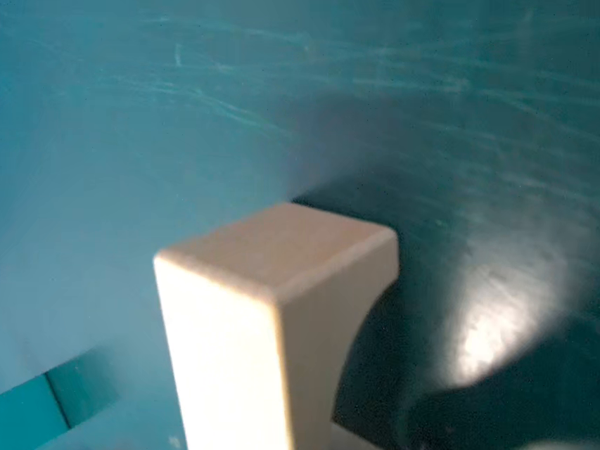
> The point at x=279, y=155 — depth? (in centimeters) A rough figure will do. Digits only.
10
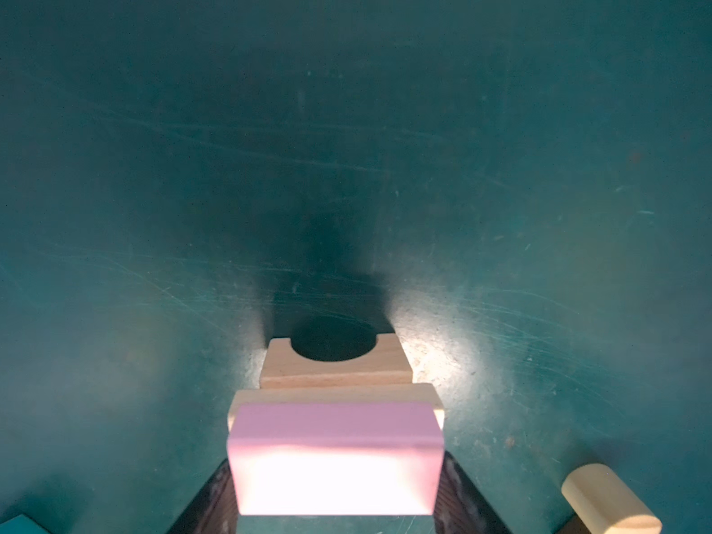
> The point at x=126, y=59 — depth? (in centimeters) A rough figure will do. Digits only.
10
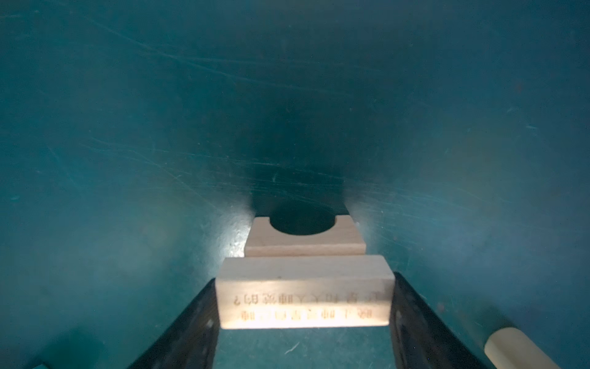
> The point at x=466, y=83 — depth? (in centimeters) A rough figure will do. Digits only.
11
